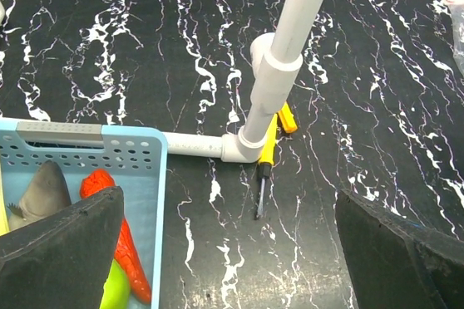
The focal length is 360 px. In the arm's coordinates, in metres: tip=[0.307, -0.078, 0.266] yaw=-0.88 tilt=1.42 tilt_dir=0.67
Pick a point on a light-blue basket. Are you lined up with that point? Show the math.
Light-blue basket: at (86, 147)
Where the gripper would land if it went straight down: (197, 300)
Offset right in the picture ≈ -0.124 m
Offset up in the picture ≈ 0.137 m
Picture right, in the arm's axes = (cos(yaw), sin(yaw)) = (cos(-0.88), sin(-0.88)) = (0.637, -0.771)
Picture up, in the arm's axes = (-sin(yaw), cos(yaw)) = (0.771, 0.637)
Move = offset right * picture right + offset up * picture up = -0.124 * (0.637, -0.771) + 0.137 * (0.771, 0.637) = (0.027, 0.183) m
New position = tip + move = (0.307, -0.078) + (0.027, 0.183) = (0.334, 0.105) m
Distance to move = sqrt(0.027^2 + 0.183^2) = 0.185 m
Lined up (within 0.02 m)? 0.185 >= 0.02, so no
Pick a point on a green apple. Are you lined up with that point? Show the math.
Green apple: at (116, 287)
Where the gripper would land if it went straight down: (197, 300)
Offset right in the picture ≈ -0.069 m
Offset up in the picture ≈ -0.002 m
Picture right, in the arm's axes = (cos(yaw), sin(yaw)) = (cos(-0.88), sin(-0.88)) = (0.637, -0.771)
Picture up, in the arm's axes = (-sin(yaw), cos(yaw)) = (0.771, 0.637)
Move = offset right * picture right + offset up * picture up = -0.069 * (0.637, -0.771) + (-0.002) * (0.771, 0.637) = (-0.045, 0.052) m
New position = tip + move = (0.307, -0.078) + (-0.045, 0.052) = (0.262, -0.026) m
Distance to move = sqrt((-0.045)^2 + 0.052^2) = 0.069 m
Lined up (within 0.02 m)? 0.069 >= 0.02, so no
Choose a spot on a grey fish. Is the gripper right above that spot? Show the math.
Grey fish: at (45, 198)
Where the gripper would land if it went straight down: (197, 300)
Offset right in the picture ≈ -0.154 m
Offset up in the picture ≈ 0.082 m
Picture right, in the arm's axes = (cos(yaw), sin(yaw)) = (cos(-0.88), sin(-0.88)) = (0.637, -0.771)
Picture up, in the arm's axes = (-sin(yaw), cos(yaw)) = (0.771, 0.637)
Move = offset right * picture right + offset up * picture up = -0.154 * (0.637, -0.771) + 0.082 * (0.771, 0.637) = (-0.035, 0.171) m
New position = tip + move = (0.307, -0.078) + (-0.035, 0.171) = (0.272, 0.093) m
Distance to move = sqrt((-0.035)^2 + 0.171^2) = 0.175 m
Lined up (within 0.02 m)? 0.175 >= 0.02, so no
